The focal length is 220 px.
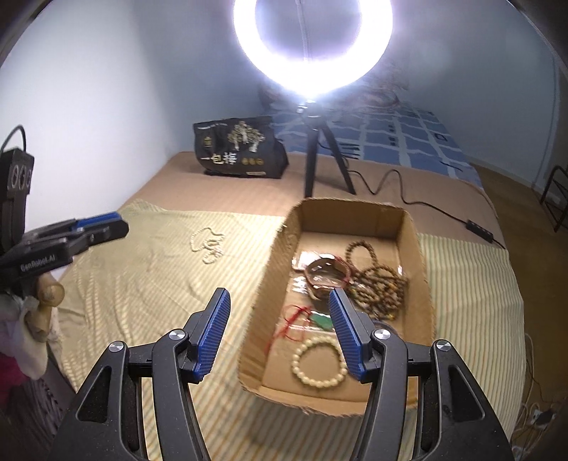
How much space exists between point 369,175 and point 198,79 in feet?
2.423

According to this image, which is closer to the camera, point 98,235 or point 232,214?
point 98,235

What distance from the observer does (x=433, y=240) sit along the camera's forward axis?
0.297 meters

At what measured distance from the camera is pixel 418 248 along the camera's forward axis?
0.223 m

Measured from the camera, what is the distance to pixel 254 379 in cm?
18.2

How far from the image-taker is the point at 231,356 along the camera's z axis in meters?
0.227

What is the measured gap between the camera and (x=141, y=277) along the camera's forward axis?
0.333 metres

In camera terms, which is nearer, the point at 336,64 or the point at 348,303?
the point at 348,303

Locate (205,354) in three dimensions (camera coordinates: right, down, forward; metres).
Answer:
(-0.028, 0.046, 0.072)

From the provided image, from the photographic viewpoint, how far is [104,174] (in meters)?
0.466

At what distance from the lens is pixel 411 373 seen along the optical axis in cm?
6.0

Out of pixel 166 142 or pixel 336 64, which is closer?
pixel 336 64

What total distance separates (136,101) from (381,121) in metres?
0.950

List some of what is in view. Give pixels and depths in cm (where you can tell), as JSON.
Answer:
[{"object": "cream bracelet", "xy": [319, 361]}, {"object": "watch", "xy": [325, 275], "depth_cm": 28.2}]

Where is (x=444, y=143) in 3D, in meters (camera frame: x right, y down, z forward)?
(0.646, -0.363, 0.618)

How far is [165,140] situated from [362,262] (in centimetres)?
72.1

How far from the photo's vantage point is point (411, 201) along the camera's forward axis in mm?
375
